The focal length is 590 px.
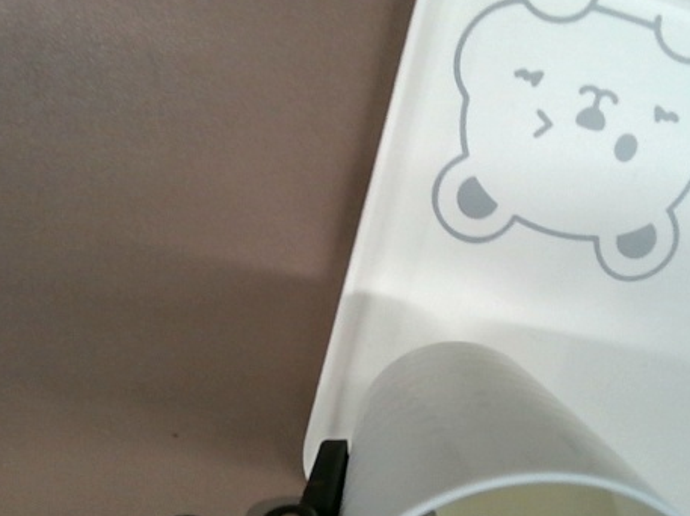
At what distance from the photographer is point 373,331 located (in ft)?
0.705

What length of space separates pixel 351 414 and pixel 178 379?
6.6cm

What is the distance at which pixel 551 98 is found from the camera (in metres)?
0.198

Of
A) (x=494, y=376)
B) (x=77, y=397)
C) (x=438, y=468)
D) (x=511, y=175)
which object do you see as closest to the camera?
(x=438, y=468)

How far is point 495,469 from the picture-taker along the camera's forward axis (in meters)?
0.112

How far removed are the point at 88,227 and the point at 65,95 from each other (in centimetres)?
4.4

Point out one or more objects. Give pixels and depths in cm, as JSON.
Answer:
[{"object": "cup", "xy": [473, 420], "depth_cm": 14.3}]

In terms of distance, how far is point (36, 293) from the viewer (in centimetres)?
21.6

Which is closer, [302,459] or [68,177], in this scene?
[68,177]

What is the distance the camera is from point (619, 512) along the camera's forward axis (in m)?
0.152

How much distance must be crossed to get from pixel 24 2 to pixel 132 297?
10.2 cm

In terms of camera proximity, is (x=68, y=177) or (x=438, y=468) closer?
(x=438, y=468)

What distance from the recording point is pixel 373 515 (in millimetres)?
117

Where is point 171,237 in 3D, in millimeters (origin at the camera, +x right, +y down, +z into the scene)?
(-61, -7, 212)

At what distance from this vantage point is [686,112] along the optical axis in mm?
199

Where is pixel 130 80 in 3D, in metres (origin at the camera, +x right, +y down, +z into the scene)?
(-0.071, -0.059, 0.201)

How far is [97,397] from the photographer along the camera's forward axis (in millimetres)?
225

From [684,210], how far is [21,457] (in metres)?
0.267
